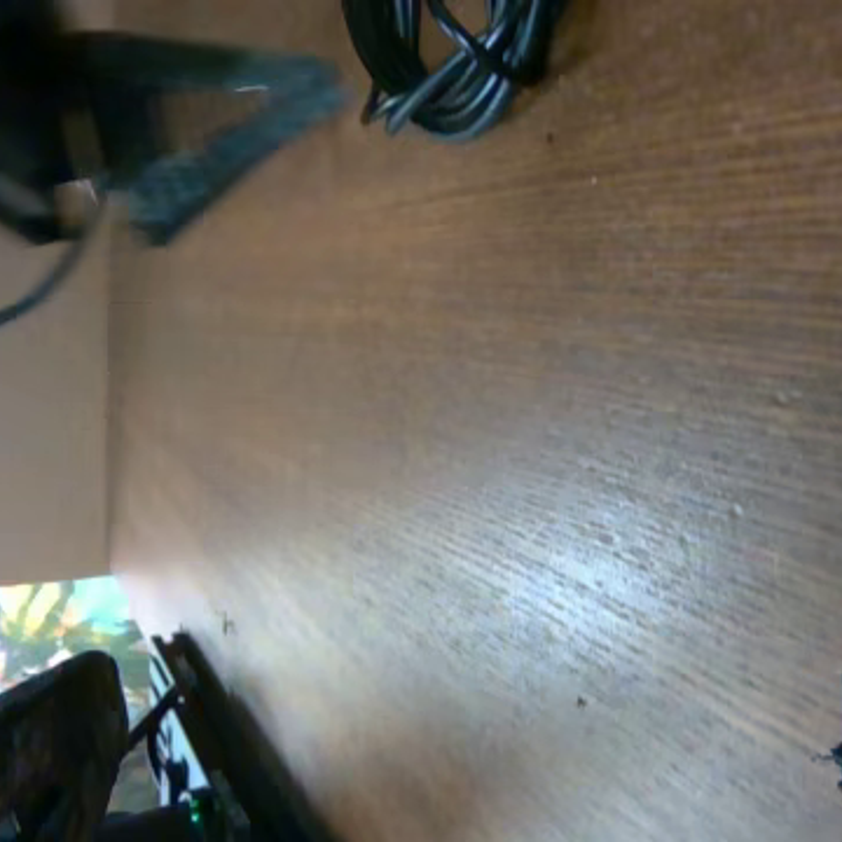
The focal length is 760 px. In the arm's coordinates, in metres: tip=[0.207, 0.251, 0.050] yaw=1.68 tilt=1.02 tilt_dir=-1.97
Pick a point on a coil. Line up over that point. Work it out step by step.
Coil: at (459, 59)
Going straight down, the gripper lands at: (794, 623)
Offset right in the image ≈ -0.092 m
Offset up in the image ≈ 0.130 m
Image right, in the arm's axes = (cos(yaw), sin(yaw)) = (cos(1.68), sin(1.68)) = (-0.109, 0.994)
Image up, in the arm's axes = (-sin(yaw), cos(yaw)) = (-0.994, -0.109)
Move = offset right · image right + offset up · image up = -0.092 · (-0.109, 0.994) + 0.130 · (-0.994, -0.109) = (-0.119, -0.106) m
New position = tip + move = (0.207, 0.251) + (-0.119, -0.106) = (0.088, 0.145) m
Distance to move = √((-0.119)² + (-0.106)²) = 0.159 m
Lined up before moving (within 0.02 m)? 0.159 ≥ 0.02, so no
